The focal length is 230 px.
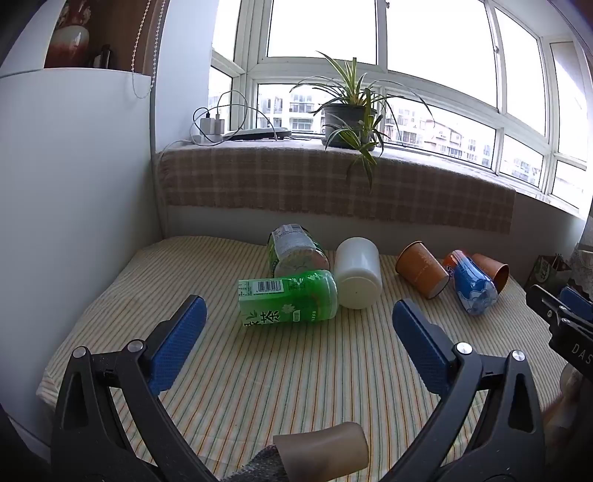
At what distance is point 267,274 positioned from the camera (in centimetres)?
37.9

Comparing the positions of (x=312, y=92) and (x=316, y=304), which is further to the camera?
(x=312, y=92)

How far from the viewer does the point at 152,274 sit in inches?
13.47

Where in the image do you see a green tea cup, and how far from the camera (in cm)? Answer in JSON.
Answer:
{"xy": [289, 302], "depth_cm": 25.5}

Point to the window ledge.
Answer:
[334,182]

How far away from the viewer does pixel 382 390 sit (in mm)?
190

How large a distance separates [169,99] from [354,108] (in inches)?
18.66

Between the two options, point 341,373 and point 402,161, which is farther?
point 402,161

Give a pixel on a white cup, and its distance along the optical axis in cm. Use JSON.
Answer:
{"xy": [358, 274], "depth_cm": 28.3}

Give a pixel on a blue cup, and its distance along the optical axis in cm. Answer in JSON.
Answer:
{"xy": [473, 284], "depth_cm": 28.0}

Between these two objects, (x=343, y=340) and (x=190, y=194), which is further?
(x=190, y=194)

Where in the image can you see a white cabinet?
[74,223]

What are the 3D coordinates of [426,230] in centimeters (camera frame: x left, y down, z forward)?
(-30.3, -1.1, 47.7)

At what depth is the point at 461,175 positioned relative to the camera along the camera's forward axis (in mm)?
413

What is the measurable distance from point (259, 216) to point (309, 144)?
0.213 m

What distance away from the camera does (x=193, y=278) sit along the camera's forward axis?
0.347 m

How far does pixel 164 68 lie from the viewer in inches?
15.01

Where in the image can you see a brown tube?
(322, 452)

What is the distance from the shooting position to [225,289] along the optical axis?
33.4 centimetres

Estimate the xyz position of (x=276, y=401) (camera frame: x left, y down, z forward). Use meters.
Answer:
(0.020, 0.164, 0.181)

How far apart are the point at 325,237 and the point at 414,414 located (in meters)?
0.395

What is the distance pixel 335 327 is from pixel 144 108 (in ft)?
1.907

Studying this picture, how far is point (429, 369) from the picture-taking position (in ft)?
0.209
